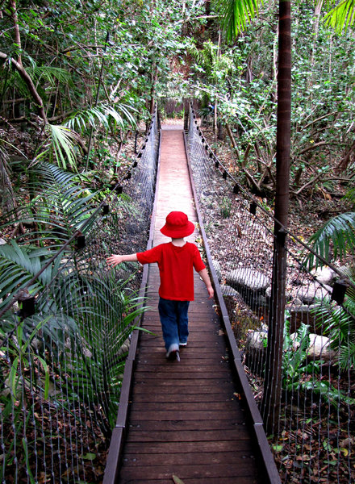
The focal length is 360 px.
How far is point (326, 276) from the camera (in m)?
5.207
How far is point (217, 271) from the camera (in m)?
4.512
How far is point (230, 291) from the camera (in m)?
4.090
